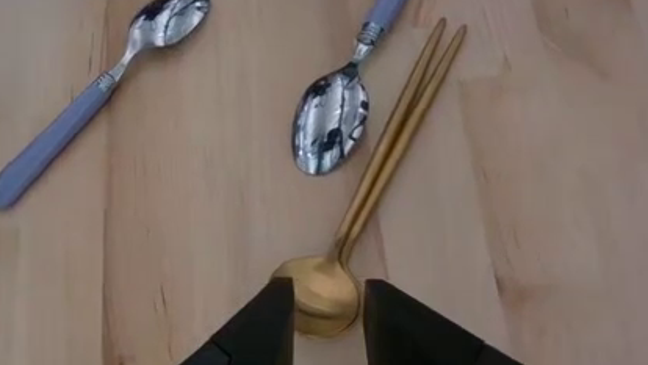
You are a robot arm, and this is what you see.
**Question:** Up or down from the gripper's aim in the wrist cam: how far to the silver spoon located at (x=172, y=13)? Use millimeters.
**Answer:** 67 millimeters up.

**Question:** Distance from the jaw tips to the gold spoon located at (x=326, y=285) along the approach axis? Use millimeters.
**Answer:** ~97 millimeters.

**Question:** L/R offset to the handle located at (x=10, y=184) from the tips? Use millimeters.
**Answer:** 160 millimeters to the left.

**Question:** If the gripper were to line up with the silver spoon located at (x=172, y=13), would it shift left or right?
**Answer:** Left.

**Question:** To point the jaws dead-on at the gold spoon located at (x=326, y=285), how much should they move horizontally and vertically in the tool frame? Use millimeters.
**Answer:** 5 millimeters to the right / 45 millimeters down.

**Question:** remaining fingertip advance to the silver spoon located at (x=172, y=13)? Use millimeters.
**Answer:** ~208 millimeters.

